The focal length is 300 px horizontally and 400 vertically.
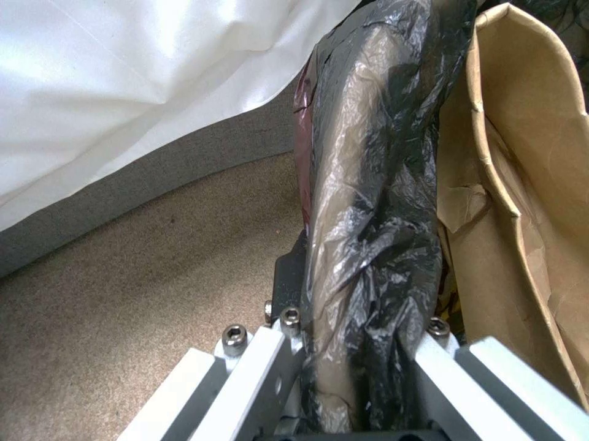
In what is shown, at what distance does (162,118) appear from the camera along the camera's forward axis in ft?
0.88

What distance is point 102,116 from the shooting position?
23.1 cm

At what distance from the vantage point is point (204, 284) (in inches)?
17.95

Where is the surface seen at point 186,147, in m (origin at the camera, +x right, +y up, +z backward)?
(-0.172, 0.091, -0.476)

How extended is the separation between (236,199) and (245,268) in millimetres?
98

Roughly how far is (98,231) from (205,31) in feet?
1.38

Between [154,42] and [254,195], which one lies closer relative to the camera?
[154,42]

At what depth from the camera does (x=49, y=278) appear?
476mm

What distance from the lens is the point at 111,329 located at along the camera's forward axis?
1.433ft

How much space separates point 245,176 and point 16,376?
398 millimetres

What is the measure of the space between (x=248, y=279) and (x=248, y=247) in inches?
1.59

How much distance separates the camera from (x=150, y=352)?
0.42 metres

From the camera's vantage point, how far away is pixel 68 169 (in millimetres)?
271

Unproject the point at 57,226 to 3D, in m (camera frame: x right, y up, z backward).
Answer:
(-0.377, -0.005, -0.471)

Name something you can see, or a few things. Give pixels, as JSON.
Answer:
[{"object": "black liner", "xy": [362, 245]}]

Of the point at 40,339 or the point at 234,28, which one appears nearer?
the point at 234,28

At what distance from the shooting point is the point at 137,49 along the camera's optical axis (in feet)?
0.68
